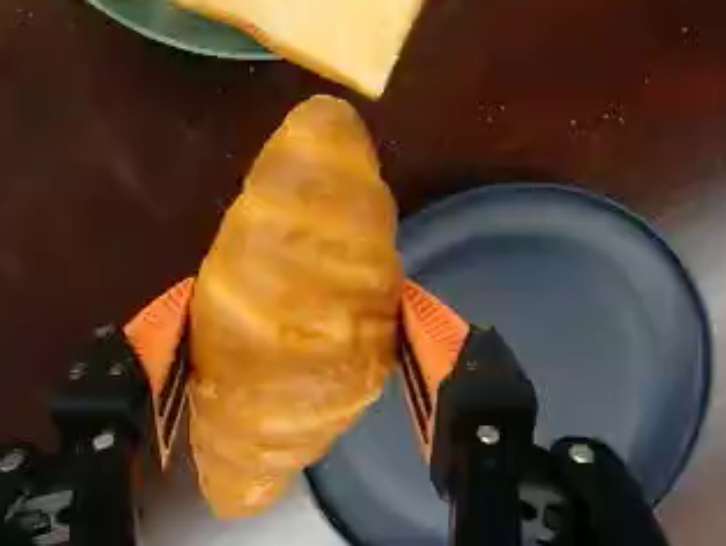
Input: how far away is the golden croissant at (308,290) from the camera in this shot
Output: roughly 15.7cm
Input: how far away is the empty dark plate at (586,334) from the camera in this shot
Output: roughly 35.9cm
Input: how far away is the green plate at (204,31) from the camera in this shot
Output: roughly 25.4cm
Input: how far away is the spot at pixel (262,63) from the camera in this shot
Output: roughly 27.8cm
